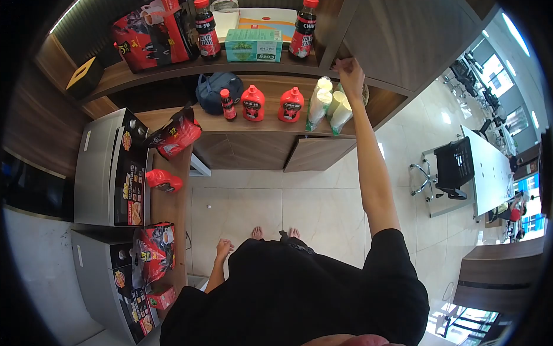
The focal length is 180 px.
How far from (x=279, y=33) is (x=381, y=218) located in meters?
0.498

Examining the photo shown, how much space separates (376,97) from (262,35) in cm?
65.7

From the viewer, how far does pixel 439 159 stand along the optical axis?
1.301 metres

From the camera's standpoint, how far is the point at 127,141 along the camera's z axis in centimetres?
52.4

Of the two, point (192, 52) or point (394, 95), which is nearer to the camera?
point (192, 52)

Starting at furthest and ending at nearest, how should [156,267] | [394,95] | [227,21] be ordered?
[394,95] → [156,267] → [227,21]

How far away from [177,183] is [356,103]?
2.399 ft

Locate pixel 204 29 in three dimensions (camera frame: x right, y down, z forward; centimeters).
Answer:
(-18.3, -36.4, 32.3)

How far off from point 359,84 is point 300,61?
0.194 metres

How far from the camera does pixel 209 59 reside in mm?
429

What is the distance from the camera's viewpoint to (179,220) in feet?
2.329

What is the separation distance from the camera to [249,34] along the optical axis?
0.364 metres

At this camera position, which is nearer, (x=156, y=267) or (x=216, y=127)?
(x=156, y=267)

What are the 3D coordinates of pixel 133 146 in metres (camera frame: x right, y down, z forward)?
(-0.604, -0.110, 0.581)

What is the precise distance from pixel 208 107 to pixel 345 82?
25.85 inches

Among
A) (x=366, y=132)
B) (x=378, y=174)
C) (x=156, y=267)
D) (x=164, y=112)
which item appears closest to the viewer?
(x=378, y=174)

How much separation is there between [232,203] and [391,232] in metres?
1.401

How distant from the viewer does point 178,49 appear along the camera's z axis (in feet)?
1.203

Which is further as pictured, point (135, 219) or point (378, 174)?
point (135, 219)

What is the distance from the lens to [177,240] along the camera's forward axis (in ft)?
2.268

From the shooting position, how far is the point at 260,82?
0.890 metres

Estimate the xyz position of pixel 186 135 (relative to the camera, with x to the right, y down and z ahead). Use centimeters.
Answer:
(-38.5, -16.1, 69.5)

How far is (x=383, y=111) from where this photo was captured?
70.0 cm
